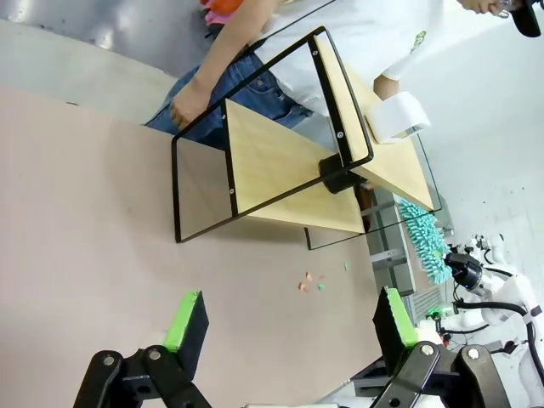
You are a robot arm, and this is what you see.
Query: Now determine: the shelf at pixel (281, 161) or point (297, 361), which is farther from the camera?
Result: I think point (297, 361).
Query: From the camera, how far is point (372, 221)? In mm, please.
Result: Roughly 3445 mm.
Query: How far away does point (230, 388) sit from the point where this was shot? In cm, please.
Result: Depth: 49.0 cm.
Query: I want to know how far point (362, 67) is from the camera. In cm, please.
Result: Point (362, 67) sits about 70.0 cm away.
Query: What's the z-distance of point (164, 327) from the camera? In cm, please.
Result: It's 44.4 cm away.
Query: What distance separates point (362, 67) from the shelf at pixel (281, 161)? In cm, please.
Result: roughly 37.8 cm
